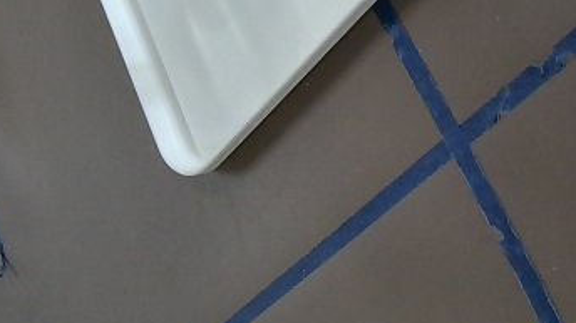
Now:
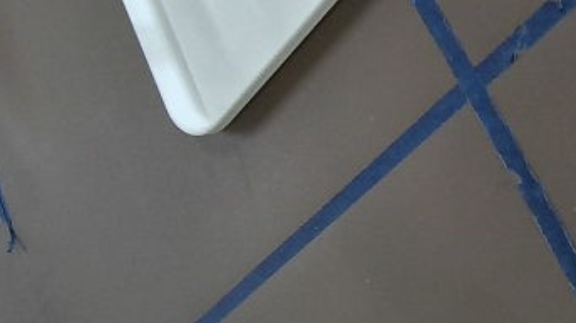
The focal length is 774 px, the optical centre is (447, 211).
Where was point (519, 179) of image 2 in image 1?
[501, 236]
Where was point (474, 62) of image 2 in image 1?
[459, 120]
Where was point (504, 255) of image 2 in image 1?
[486, 308]
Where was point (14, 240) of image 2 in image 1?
[5, 264]
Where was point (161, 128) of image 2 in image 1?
[153, 164]
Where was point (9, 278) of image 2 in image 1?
[0, 302]
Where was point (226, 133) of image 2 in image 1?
[217, 173]
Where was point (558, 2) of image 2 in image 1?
[540, 67]
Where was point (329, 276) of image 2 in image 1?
[316, 319]
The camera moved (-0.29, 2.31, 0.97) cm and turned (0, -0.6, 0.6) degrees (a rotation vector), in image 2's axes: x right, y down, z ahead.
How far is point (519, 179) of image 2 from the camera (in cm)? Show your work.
Same point in image 1: (501, 236)
Lens distortion: small
With the camera's turn undone = (501, 236) rotated by (0, 0.6, -0.6) degrees = (509, 235)
Shift in y = 235 − 179 = 56 px
Pixels from centre = 235 − 211 = 24 px
Depth = (focal length × move down − pixels from centre × move ahead) / shift = (774 × 2.31 − 24 × 0.97) / 56 = (1787.94 − 23.28) / 56 = 1764.66 / 56 = 31.5 cm
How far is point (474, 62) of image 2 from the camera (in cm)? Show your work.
Same point in image 1: (459, 120)
Lens distortion: small
With the camera's turn undone = (459, 120) rotated by (0, 0.6, -0.6) degrees = (466, 120)
Shift in y = 120 − 62 = 58 px
Pixels from centre = 120 − 211 = -91 px
Depth = (focal length × move down − pixels from centre × move ahead) / shift = (774 × 2.31 − (-91) × 0.97) / 58 = (1787.94 − (-88.27)) / 58 = 1876.21 / 58 = 32.3 cm
